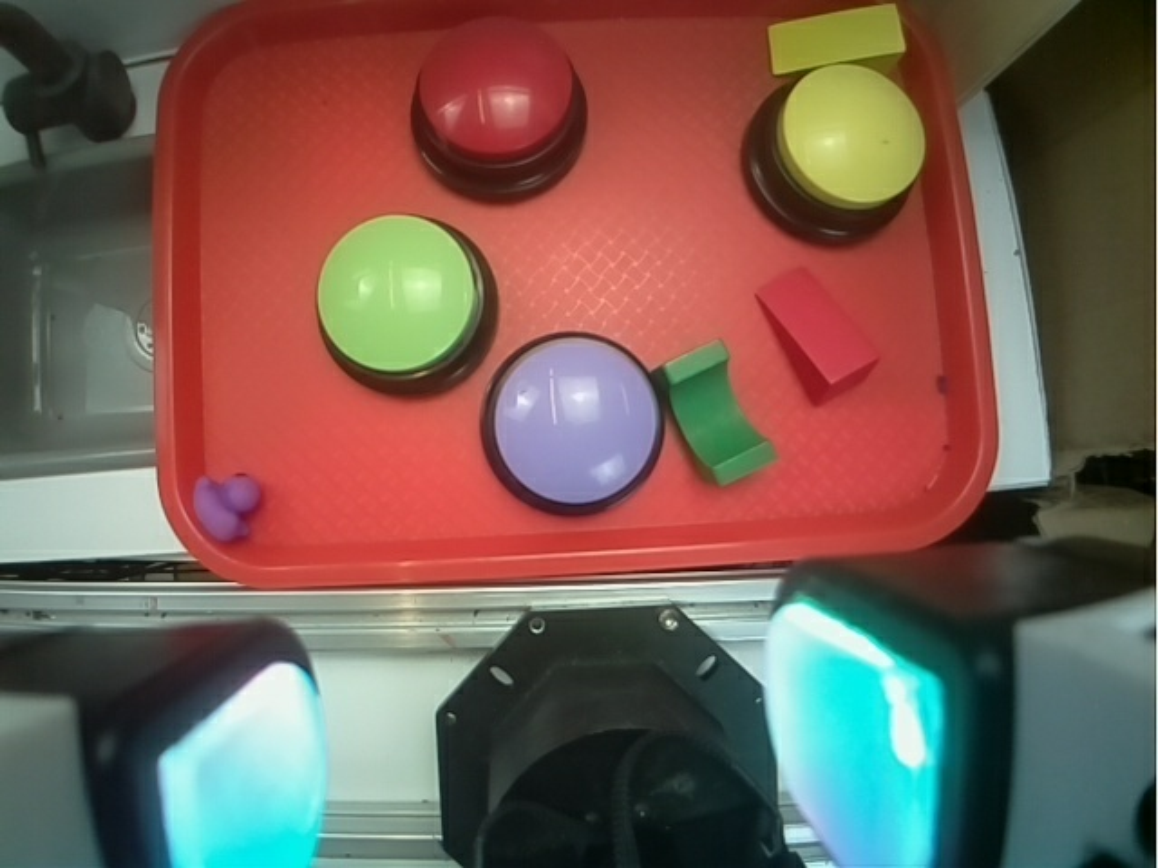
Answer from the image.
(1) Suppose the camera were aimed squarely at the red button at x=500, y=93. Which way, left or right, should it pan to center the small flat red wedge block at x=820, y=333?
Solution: Right
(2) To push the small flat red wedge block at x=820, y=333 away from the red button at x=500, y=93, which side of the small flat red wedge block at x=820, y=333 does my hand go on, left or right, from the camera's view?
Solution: Left
